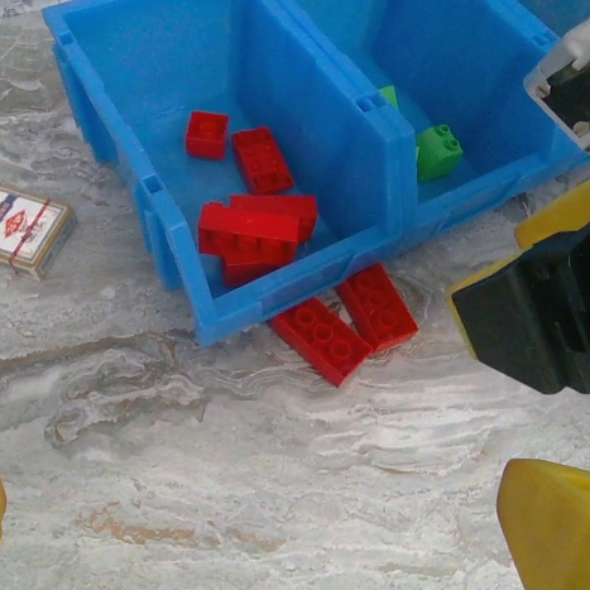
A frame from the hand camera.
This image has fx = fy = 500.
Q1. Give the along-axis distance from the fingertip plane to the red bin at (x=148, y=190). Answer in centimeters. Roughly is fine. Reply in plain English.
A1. The approach depth from the fingertips to the red bin at (x=148, y=190) is about 20 cm.

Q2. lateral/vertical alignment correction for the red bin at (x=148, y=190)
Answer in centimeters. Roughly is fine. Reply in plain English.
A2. Lining up the fingers on the red bin at (x=148, y=190) means moving them 5 cm left and 1 cm up.

